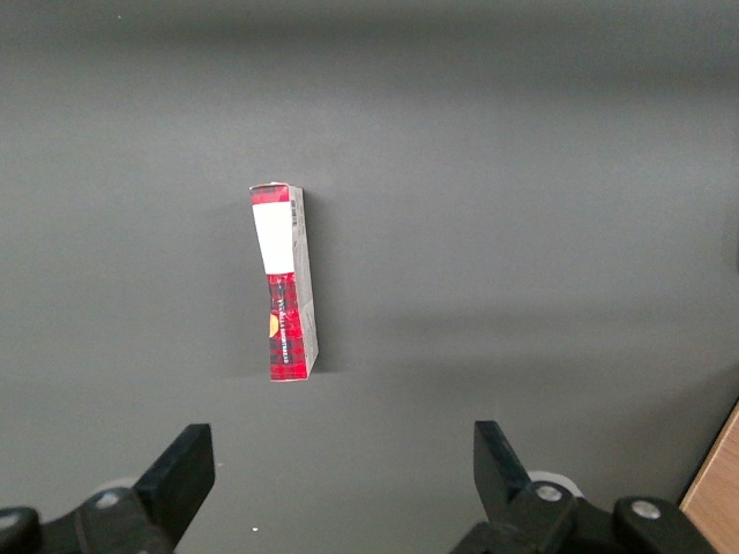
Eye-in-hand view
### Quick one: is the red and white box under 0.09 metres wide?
yes

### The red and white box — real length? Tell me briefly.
About 0.21 metres, I think.

